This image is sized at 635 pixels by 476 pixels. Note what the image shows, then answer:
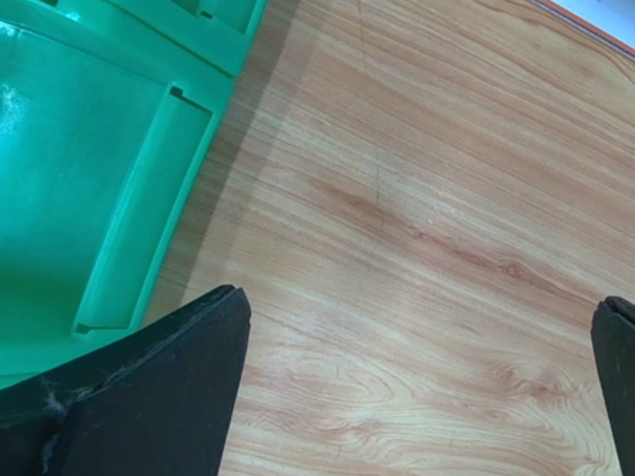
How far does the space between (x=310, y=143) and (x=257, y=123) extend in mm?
25

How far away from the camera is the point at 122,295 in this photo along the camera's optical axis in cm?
24.5

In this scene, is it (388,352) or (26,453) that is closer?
(26,453)

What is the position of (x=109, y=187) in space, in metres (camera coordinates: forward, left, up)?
(0.276, 0.085, 0.021)

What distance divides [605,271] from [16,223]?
284mm

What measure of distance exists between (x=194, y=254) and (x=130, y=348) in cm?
17.7

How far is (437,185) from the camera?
0.299 m

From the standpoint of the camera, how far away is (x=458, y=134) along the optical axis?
296 millimetres

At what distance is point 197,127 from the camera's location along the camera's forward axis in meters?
0.245

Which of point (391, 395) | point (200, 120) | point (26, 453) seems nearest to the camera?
point (26, 453)

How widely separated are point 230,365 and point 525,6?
0.242 m

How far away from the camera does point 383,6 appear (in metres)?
0.283

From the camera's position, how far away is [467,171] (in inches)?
11.80

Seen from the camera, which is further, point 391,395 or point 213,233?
point 391,395

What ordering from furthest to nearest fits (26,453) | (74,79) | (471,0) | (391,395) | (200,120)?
1. (391,395)
2. (471,0)
3. (74,79)
4. (200,120)
5. (26,453)

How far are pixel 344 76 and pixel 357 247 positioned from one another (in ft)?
0.264

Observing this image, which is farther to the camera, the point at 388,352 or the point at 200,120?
the point at 388,352

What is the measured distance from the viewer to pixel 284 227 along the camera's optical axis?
0.954 ft

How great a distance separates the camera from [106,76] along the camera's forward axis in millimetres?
270

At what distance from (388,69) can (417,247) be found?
8.7 cm

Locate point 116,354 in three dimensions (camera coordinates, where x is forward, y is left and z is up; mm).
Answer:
(108, 32, -19)

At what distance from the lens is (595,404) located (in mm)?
329

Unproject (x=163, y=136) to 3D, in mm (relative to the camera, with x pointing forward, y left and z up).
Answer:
(237, 55, 37)
